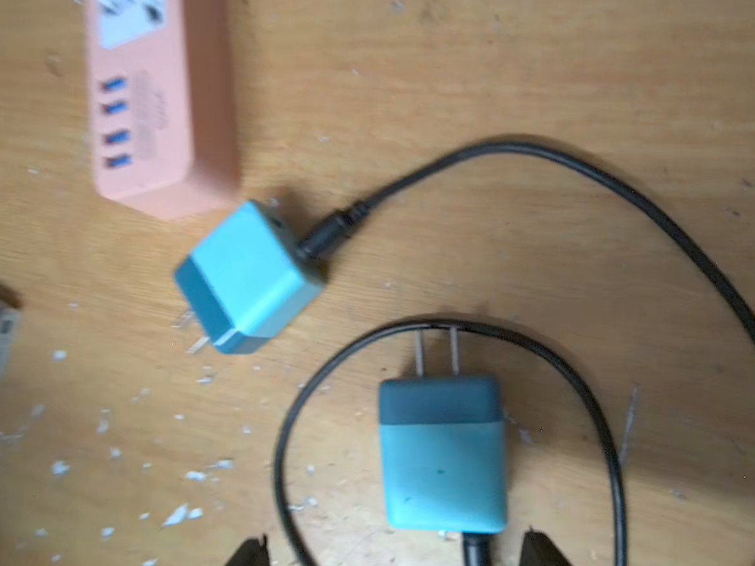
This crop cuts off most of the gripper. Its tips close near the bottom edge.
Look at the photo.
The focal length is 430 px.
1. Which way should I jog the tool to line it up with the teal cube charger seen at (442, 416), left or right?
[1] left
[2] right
2
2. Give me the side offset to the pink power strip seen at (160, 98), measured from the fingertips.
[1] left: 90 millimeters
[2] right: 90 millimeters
1
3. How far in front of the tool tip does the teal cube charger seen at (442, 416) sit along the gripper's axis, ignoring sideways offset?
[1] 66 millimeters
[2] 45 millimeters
2
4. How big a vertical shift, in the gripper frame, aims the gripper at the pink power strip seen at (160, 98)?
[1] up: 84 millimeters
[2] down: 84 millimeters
1
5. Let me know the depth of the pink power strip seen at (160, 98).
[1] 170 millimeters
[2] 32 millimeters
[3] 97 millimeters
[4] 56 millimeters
1
